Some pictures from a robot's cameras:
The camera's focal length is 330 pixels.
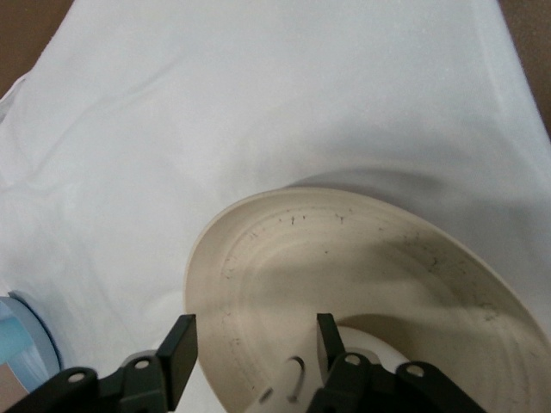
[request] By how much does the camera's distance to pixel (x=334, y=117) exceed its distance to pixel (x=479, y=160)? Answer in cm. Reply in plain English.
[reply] 3.0 cm more distance.
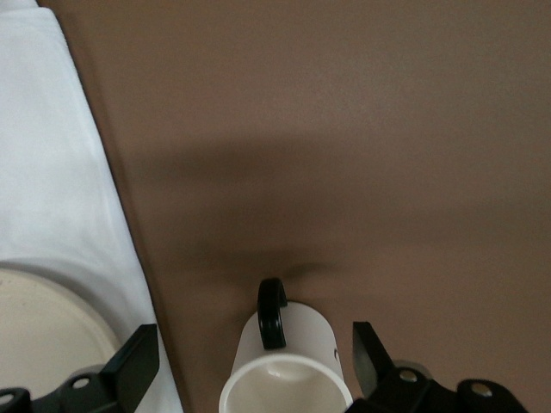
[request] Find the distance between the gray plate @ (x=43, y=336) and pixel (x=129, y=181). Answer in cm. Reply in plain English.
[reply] They're about 17.8 cm apart.
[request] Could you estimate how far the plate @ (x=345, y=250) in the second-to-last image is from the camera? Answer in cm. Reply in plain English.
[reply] Close to 19.7 cm.
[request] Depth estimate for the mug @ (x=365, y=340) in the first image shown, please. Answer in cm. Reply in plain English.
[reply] Depth: 19.9 cm.
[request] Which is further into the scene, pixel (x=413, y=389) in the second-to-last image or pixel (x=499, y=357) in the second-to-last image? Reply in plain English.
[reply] Pixel (x=499, y=357) in the second-to-last image.
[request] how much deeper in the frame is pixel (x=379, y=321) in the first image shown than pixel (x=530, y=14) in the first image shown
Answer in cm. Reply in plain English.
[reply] Looks like 7.0 cm.
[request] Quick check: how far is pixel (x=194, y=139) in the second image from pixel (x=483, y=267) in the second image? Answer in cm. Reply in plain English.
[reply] They're about 27.1 cm apart.
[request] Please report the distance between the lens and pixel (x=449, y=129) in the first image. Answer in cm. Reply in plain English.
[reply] 15.3 cm, roughly.
